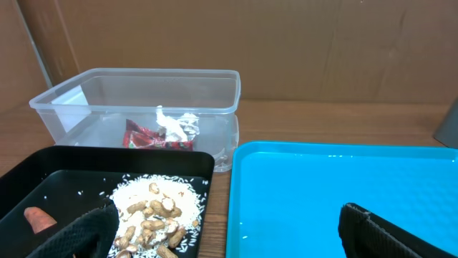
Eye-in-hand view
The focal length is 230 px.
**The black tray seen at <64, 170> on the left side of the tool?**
yes

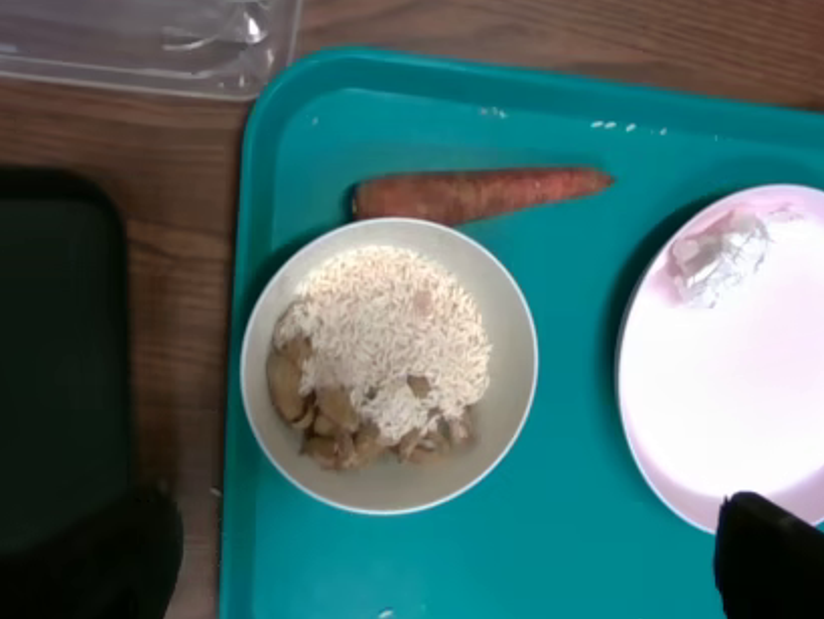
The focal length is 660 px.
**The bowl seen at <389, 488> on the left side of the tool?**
yes

